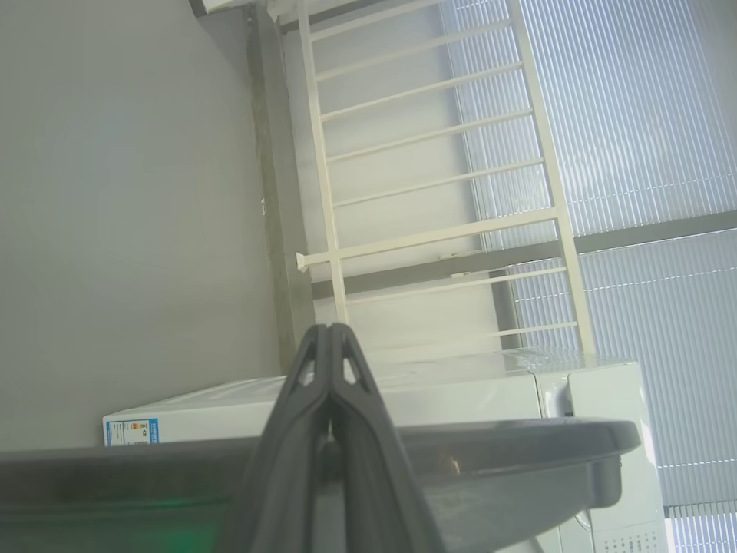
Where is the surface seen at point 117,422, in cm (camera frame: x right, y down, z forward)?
(-38.9, 22.9, 55.3)

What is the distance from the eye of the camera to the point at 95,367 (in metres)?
0.56

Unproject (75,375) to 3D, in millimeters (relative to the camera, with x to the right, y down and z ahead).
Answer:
(-438, 151, 525)

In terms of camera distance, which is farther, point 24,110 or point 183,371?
point 183,371

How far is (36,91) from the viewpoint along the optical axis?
52.3 cm

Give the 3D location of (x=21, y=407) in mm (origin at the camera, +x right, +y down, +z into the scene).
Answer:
(-454, 173, 446)

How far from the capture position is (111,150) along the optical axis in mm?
643

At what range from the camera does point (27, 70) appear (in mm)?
513

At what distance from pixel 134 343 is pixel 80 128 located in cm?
38.6

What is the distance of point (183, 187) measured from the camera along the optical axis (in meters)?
0.80

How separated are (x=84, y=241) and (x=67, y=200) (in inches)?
2.70

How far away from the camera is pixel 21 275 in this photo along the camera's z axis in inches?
18.46

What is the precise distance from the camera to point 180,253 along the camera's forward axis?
763mm

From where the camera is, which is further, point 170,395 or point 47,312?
point 170,395

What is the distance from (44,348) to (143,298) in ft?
0.63

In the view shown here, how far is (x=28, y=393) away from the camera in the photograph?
457 mm

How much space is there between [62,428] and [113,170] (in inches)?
17.30

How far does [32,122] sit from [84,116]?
100mm

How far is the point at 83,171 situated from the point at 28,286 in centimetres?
21.7

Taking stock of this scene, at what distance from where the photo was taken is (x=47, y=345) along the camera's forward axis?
1.612 feet
